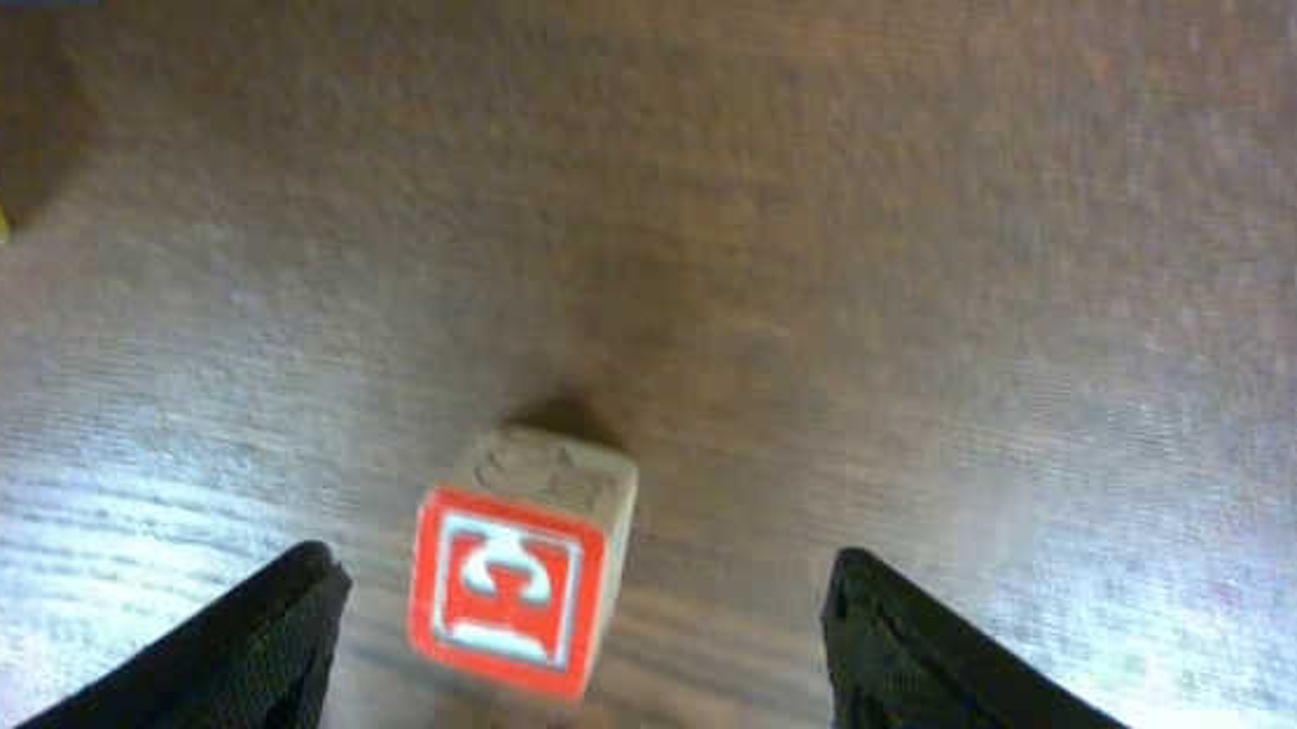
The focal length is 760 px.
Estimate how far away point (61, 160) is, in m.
0.160
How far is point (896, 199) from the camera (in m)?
0.124
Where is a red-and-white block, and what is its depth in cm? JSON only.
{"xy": [524, 519], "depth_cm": 11.5}
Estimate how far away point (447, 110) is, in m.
0.139
